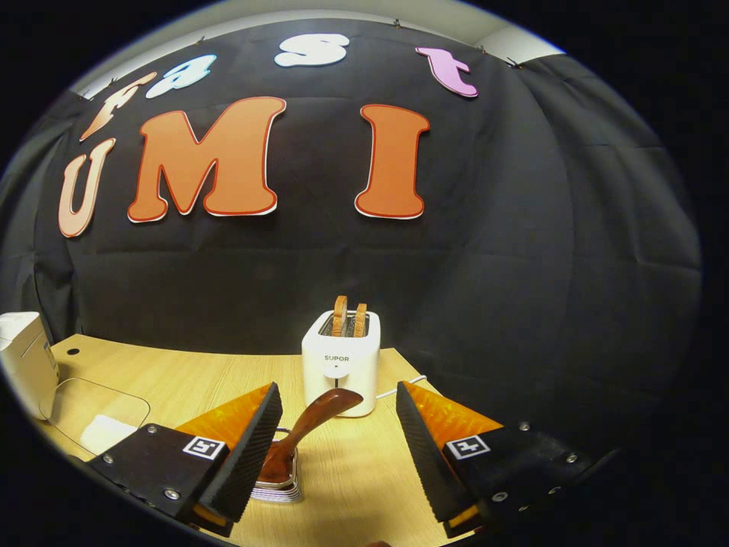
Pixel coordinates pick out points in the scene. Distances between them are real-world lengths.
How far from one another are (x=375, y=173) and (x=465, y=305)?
399 millimetres

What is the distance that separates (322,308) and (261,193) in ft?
1.023

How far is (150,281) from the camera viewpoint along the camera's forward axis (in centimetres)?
40.6

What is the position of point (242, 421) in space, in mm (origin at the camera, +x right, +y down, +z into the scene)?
(-55, 79, 83)

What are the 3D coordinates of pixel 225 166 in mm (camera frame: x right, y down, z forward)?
(-271, -249, 388)

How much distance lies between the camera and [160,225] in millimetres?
380

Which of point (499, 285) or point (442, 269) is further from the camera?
point (442, 269)

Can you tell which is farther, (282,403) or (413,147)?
(413,147)

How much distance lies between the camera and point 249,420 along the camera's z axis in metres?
0.085

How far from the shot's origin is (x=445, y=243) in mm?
558

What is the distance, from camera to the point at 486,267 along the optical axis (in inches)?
20.93

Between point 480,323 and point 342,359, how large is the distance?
14.62 inches

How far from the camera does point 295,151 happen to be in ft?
1.379

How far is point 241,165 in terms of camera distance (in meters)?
0.397

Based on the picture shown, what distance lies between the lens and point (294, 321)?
531 mm

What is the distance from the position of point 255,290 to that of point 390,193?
374 millimetres

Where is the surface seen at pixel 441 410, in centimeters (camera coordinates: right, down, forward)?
(4.1, 7.7, 10.0)

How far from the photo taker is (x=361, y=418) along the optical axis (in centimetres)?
35.4

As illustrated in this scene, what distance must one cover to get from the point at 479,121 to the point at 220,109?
67.2cm

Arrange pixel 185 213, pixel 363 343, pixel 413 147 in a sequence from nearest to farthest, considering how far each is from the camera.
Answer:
pixel 363 343
pixel 185 213
pixel 413 147

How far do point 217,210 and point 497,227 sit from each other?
2.049ft

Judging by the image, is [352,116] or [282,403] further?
[352,116]

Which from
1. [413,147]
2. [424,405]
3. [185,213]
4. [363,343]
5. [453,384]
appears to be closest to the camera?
[424,405]
